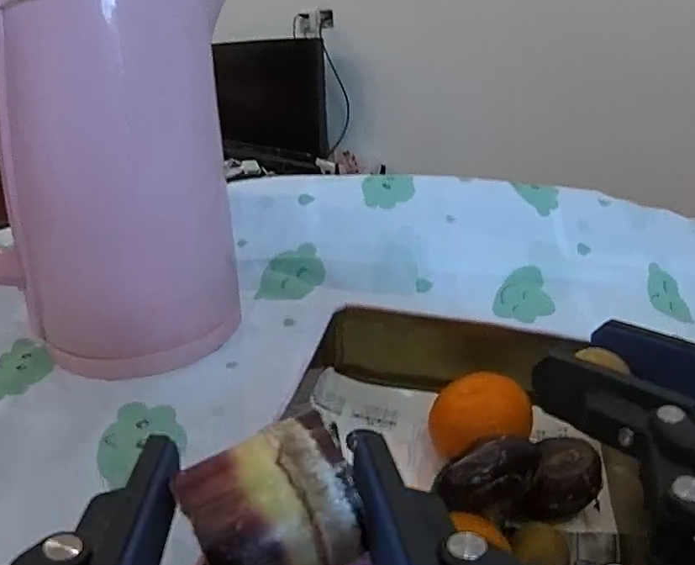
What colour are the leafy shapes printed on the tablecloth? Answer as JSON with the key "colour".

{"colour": "green"}

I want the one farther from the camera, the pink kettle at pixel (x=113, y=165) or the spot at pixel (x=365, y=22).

I think the spot at pixel (x=365, y=22).

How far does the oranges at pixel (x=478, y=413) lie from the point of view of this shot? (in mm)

I'd estimate 203 millimeters.

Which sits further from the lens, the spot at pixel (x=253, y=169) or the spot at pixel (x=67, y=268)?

The spot at pixel (x=253, y=169).

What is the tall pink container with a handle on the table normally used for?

It is normally used for holding and pouring drinks.

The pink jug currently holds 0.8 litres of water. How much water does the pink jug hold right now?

0.8 litres

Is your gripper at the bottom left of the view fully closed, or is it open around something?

It is open around something, with a multicoloured block-like item between its jaws.

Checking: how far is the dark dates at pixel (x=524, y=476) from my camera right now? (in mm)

The depth is 171 millimeters.

